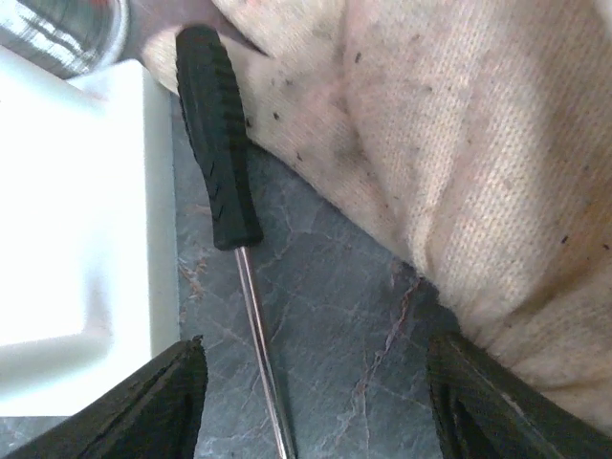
Q: For this image, determine the depth of the black-handled screwdriver located at (x=219, y=153). Report lengths in inches. Number only.
A: 4.4
Q: Ranking the spot at pixel (x=335, y=310) and the spot at pixel (x=127, y=435) by distance from the camera, which comes out farther?
A: spot at pixel (x=335, y=310)
Q: Please tell me the depth of the spot at pixel (x=484, y=202) as seen from the camera. Report lengths in inches. Number only.
A: 2.9
Q: What depth would a depth sensor at the camera report for the spot at pixel (x=370, y=423), in inches? Number only.
A: 4.2
Q: Could you figure out which of the spot at pixel (x=352, y=308) and the spot at pixel (x=158, y=407) is farther away?
A: spot at pixel (x=352, y=308)
Q: distance from the black-handled screwdriver located at (x=219, y=153) to the spot at pixel (x=335, y=310), in inches? Number only.
A: 2.3
Q: please estimate depth for the spot at pixel (x=231, y=111)
Report lengths in inches. Number only.
A: 4.5
